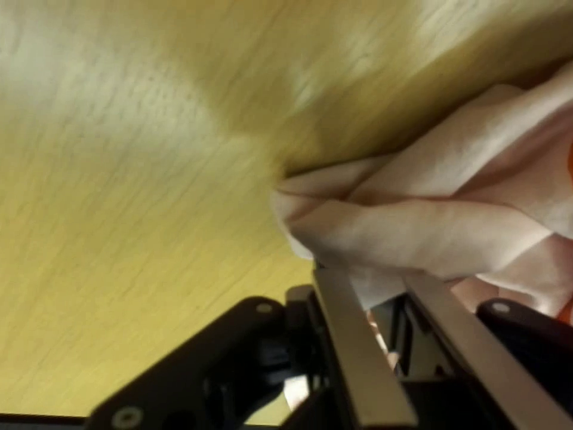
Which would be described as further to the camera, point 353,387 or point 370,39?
point 370,39

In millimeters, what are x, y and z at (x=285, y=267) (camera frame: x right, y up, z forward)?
(-1, -23, 192)

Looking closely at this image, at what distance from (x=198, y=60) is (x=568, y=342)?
0.11 metres

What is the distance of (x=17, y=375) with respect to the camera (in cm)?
24.5

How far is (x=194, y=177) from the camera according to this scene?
0.14 meters

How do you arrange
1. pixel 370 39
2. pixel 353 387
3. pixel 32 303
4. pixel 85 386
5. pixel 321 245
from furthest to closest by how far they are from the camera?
pixel 85 386 > pixel 32 303 > pixel 321 245 > pixel 370 39 > pixel 353 387

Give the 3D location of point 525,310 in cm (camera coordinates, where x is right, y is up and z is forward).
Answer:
(6.6, -2.6, 12.3)

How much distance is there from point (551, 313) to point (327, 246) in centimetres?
7.8

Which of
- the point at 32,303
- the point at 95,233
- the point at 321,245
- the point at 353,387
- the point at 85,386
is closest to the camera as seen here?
the point at 353,387

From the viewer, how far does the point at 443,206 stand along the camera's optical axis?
127 mm

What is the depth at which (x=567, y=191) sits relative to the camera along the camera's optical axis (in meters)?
0.12

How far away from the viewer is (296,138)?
13.5cm

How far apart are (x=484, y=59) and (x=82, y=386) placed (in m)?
0.28

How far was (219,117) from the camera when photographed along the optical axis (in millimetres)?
125

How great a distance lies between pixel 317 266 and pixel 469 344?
5.9 cm

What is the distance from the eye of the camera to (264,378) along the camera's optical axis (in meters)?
0.12

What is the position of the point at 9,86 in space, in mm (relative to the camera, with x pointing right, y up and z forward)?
(-70, 32, 109)

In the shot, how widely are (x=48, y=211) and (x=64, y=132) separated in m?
0.04

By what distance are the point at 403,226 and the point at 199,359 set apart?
68mm

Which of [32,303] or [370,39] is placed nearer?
[370,39]

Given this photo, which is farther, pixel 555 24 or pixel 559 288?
pixel 559 288

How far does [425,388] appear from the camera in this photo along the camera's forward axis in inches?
3.49

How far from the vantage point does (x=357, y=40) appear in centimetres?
11.2
